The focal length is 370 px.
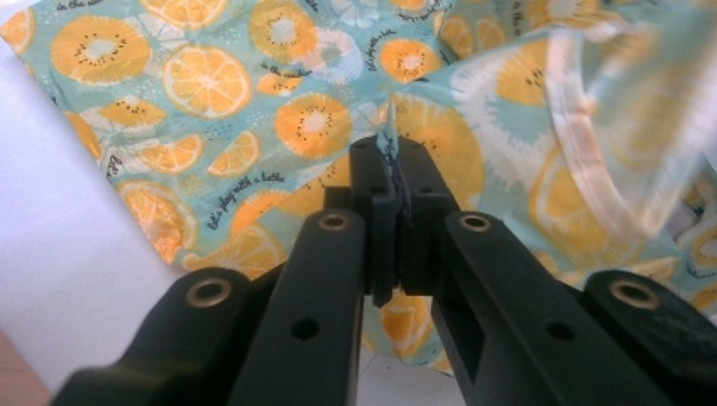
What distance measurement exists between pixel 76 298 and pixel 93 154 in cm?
7.5

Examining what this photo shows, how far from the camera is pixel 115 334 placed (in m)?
0.162

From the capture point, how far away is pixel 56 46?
0.197m

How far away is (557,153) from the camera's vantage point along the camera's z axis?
13.0cm

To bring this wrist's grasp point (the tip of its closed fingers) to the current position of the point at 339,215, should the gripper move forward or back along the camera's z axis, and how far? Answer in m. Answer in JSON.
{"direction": "back", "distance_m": 0.024}

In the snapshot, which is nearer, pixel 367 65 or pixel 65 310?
pixel 65 310

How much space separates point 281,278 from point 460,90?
0.101 m

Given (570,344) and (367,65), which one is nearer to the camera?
(570,344)

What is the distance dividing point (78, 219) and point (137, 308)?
0.055 meters

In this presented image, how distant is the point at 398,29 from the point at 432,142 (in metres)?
0.166

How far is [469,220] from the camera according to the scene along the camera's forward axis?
0.267 ft

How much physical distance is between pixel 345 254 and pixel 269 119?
16.0cm

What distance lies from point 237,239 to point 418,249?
11.2cm

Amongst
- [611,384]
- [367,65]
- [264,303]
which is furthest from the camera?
[367,65]

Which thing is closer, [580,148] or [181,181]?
[580,148]

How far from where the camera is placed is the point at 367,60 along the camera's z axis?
249 mm

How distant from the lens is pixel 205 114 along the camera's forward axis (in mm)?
204

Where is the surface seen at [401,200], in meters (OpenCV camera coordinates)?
(0.011, -0.001, 0.093)

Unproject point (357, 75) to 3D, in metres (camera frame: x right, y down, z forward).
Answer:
(-0.001, -0.084, 0.242)

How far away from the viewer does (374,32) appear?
25.9cm

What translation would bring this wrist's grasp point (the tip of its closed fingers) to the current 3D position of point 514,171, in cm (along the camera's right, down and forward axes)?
(5.1, -0.7, 2.4)

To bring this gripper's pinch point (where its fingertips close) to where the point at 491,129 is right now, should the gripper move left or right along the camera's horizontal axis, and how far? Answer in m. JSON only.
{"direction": "right", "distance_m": 0.043}

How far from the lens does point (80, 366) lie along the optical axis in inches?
6.06

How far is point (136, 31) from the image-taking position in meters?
0.207

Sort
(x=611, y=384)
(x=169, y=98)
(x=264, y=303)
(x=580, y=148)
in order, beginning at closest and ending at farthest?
(x=611, y=384)
(x=264, y=303)
(x=580, y=148)
(x=169, y=98)

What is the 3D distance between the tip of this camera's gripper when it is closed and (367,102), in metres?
0.139

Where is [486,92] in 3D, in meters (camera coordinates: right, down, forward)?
(0.047, -0.041, 0.134)
